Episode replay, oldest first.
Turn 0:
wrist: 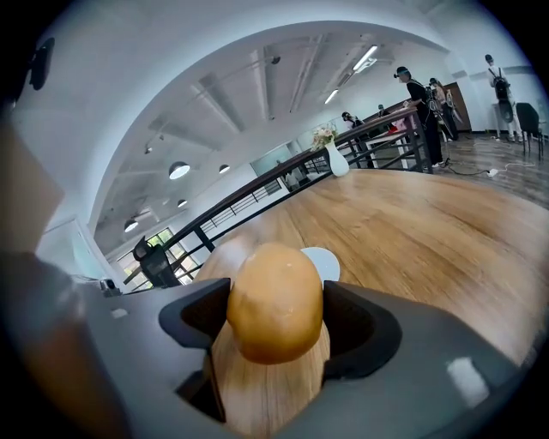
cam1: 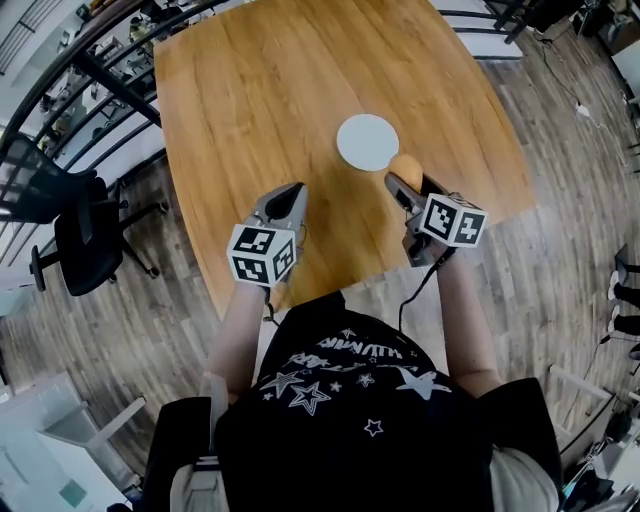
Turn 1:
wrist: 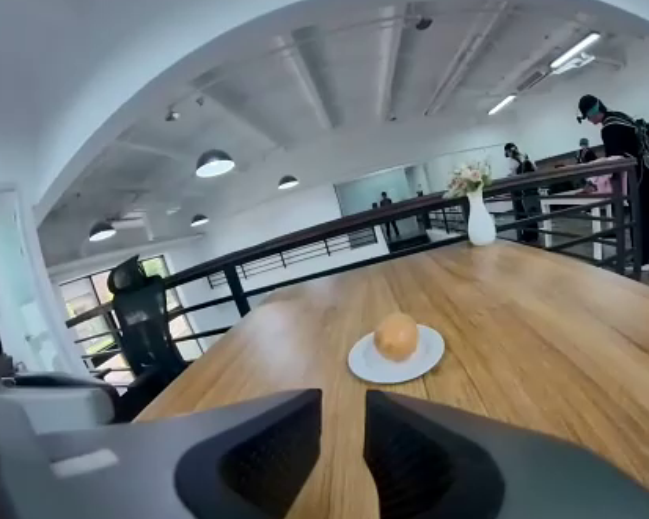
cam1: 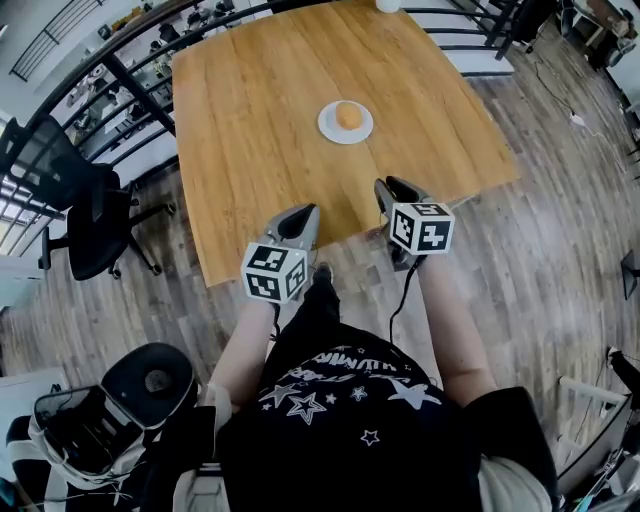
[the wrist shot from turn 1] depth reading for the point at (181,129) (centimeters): 380.6
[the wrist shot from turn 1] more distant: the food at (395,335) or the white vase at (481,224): white vase
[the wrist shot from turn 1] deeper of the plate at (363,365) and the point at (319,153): point at (319,153)
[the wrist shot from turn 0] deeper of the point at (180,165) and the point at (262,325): point at (180,165)
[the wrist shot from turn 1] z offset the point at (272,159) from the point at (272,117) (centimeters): 135.1
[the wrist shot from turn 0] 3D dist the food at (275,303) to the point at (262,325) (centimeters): 1.5
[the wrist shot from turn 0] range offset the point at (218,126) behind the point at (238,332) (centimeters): 390.8
